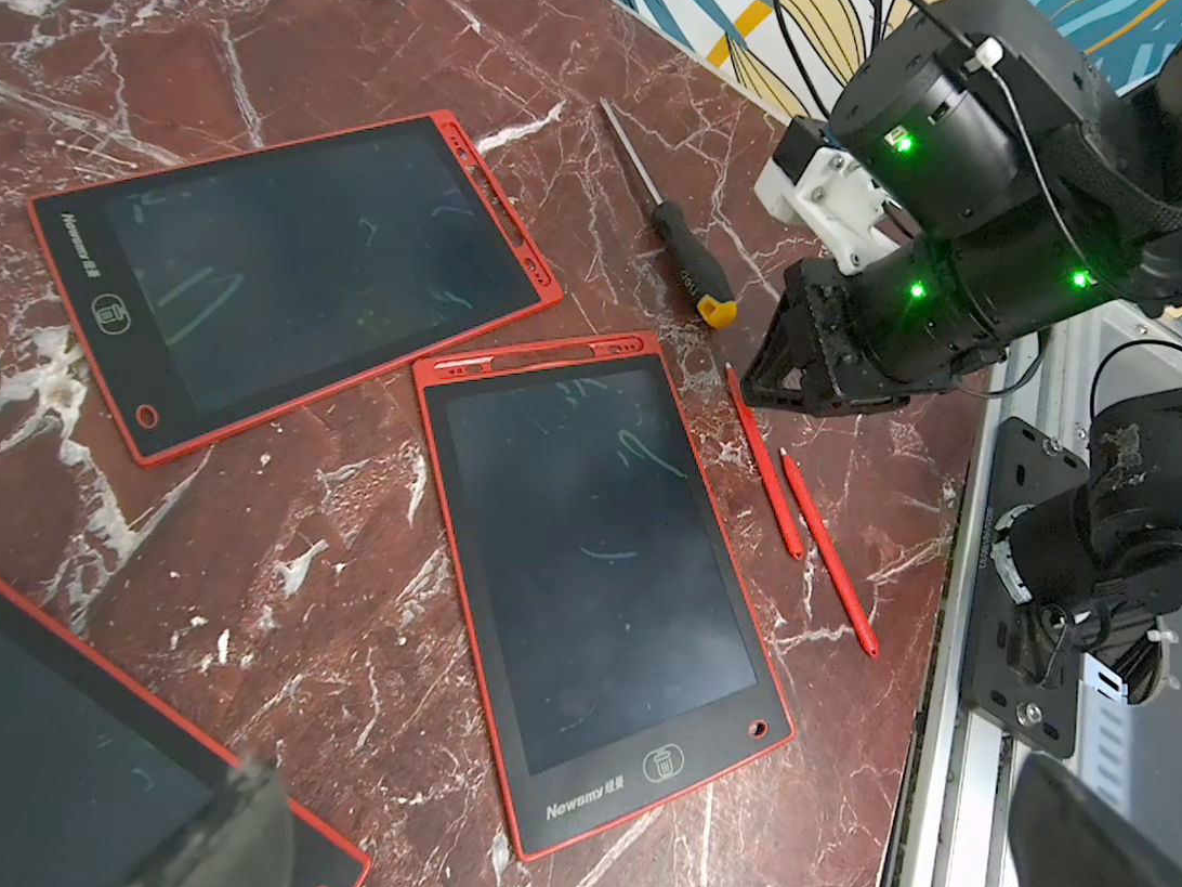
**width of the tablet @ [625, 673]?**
~14.2 centimetres

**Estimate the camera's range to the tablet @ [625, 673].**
~34.8 centimetres

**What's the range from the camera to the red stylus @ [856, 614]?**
~40.7 centimetres

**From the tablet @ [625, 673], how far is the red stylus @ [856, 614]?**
~14.1 centimetres

